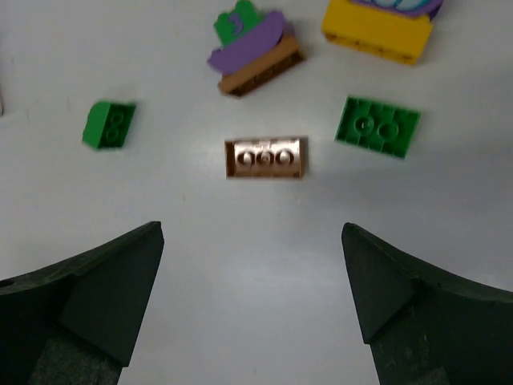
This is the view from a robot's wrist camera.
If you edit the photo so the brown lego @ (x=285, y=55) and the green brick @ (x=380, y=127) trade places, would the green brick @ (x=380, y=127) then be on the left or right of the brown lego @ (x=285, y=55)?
left
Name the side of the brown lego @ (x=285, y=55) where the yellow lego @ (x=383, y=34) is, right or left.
right
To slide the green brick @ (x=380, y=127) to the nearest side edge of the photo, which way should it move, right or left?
right
